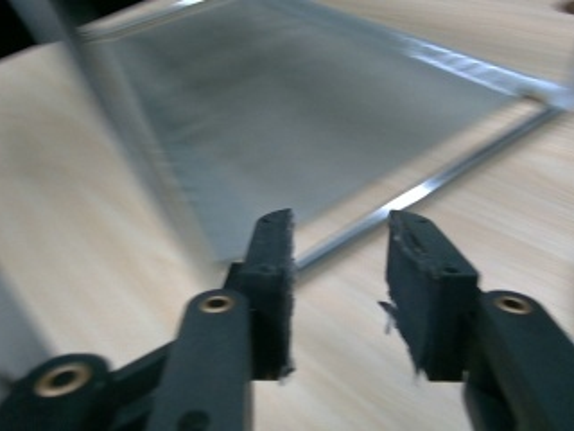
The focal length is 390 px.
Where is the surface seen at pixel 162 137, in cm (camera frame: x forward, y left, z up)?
(31.5, 9.9, 6.2)

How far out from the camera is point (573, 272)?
17.6 centimetres

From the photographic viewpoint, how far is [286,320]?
0.078 metres

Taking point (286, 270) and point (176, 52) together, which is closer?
point (286, 270)

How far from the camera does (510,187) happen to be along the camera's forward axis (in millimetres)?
219

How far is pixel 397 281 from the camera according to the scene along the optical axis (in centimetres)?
8.9

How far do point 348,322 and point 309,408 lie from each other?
4.1 cm

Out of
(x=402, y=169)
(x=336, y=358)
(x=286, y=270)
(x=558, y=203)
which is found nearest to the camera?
(x=286, y=270)

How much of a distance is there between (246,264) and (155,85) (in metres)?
0.356

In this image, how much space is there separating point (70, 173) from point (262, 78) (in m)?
0.180

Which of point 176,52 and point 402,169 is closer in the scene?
point 402,169

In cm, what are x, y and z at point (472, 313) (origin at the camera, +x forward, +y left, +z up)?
(7.1, -3.5, -1.8)

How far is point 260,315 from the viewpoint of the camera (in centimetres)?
7.6

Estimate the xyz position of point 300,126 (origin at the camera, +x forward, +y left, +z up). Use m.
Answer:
(0.295, -0.010, 0.067)

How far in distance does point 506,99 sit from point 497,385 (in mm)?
274

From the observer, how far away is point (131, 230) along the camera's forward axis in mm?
247

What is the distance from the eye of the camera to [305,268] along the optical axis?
0.204 m

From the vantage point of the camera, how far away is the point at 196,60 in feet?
1.349

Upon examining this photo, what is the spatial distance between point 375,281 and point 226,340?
0.140 meters

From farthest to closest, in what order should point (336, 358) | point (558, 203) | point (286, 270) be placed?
point (558, 203) → point (336, 358) → point (286, 270)

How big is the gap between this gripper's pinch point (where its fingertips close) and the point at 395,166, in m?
0.151

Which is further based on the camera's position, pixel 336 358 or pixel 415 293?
pixel 336 358

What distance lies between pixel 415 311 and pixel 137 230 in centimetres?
20.6

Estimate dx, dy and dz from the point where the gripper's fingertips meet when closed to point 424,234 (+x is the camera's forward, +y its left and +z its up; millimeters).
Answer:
(-26, -16, 2)

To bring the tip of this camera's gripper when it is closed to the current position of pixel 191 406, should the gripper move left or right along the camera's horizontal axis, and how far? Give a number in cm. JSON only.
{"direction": "left", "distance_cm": 2.7}

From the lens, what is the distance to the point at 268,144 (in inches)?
11.24

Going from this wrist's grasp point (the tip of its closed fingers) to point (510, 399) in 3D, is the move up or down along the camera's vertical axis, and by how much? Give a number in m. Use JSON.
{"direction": "down", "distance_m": 0.020}
